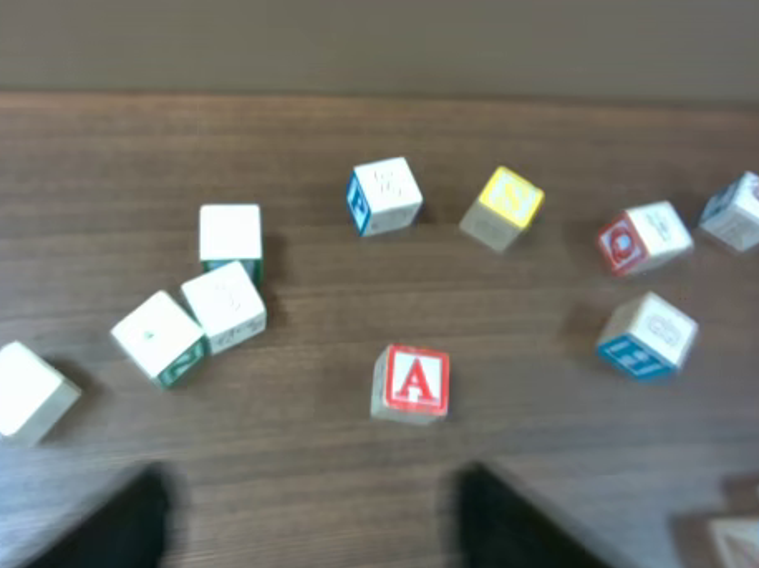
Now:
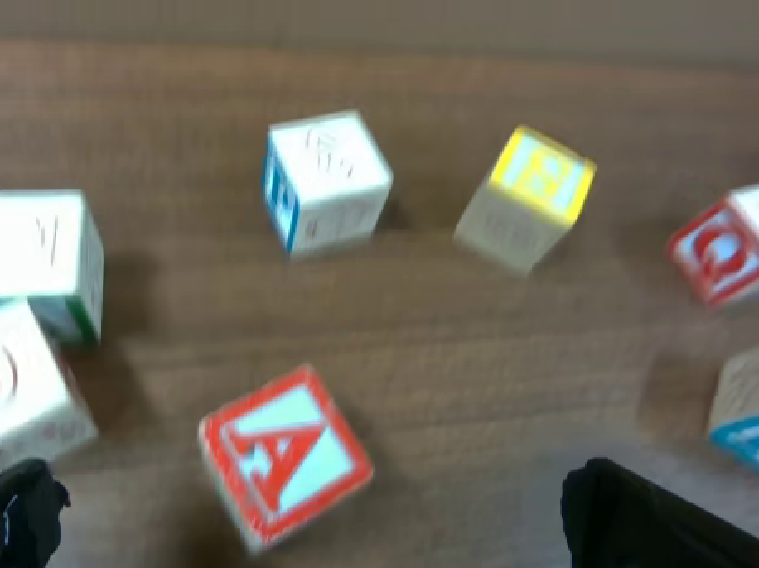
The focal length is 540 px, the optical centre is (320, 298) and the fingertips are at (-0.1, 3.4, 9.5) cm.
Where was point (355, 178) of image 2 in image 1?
[402, 197]
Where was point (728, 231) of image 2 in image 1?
[625, 232]
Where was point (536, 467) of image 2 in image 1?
[493, 361]
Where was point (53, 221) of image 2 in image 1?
[247, 220]
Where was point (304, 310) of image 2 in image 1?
[369, 269]
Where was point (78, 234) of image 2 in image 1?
[259, 228]
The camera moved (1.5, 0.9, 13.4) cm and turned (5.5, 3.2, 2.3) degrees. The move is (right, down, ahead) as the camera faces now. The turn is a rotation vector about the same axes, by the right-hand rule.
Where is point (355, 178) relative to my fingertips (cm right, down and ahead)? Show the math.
In image 1: (402, 197)
Lens distortion: small
Corrected for the turn = (402, 197) rotated by (-5.5, -3.2, -2.3) degrees = (367, 248)
Parallax in y = 248 - 178 = 70 px
Pixels from centre = 248 - 298 = -50 px
Depth = (focal length × move down - pixels from centre × move ahead) / parallax = (540 × 0.9 - (-50) × 13.4) / 70 = (486 - (-670)) / 70 = 1156 / 70 = 16.5 cm
Right of the camera = (x - centre x) × depth / focal length = (355 - 320) × 16.5 / 540 = 1.1 cm
Down from the camera = (y - centre y) × depth / focal length = (178 - 298) × 16.5 / 540 = -3.7 cm
From the fingertips = (right, down, depth) - fingertips = (1.1, -3.7, 16.5) - (-0.1, 3.4, 9.5) = (1.2, -7.1, 7.0) cm
Between the fingers? no
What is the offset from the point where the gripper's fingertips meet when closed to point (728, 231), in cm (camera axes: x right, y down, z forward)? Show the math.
In image 1: (625, 232)
Lens distortion: small
Corrected for the turn = (625, 232) rotated by (-5.5, -3.2, -2.3) degrees = (582, 274)
Parallax in x = 582 - 728 = -146 px
Pixels from centre = 582 - 320 = 262 px
Depth = (focal length × move right - pixels from centre × move ahead) / parallax = (540 × 1.5 - 262 × 13.4) / (-146) = (810 - 3510.8) / (-146) = -2700.8 / (-146) = 18.5 cm
Right of the camera ≈ 14.2 cm
Down from the camera ≈ -2.3 cm
From the fingertips = (right, down, depth) - fingertips = (14.2, -2.3, 18.5) - (-0.1, 3.4, 9.5) = (14.3, -5.7, 9.0) cm
Between the fingers? no
